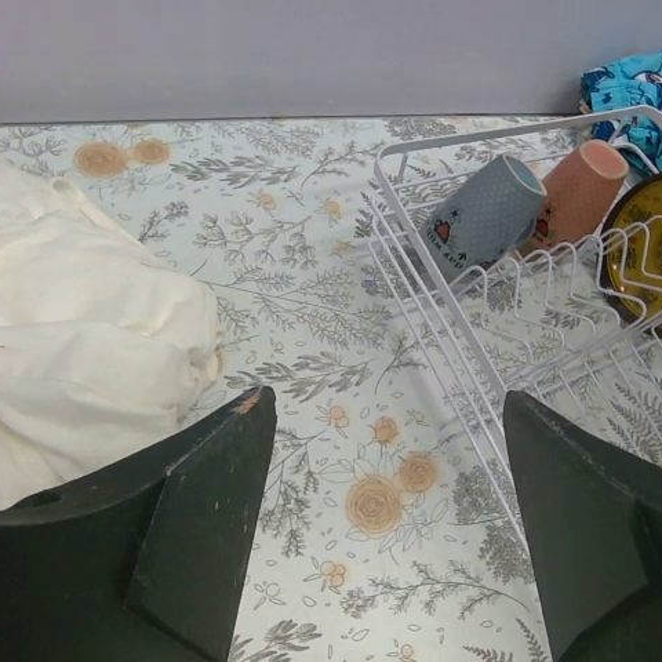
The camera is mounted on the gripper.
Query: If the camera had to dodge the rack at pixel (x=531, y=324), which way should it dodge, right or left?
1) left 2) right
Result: 1) left
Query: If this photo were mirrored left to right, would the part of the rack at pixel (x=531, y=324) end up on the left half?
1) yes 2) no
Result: 1) yes
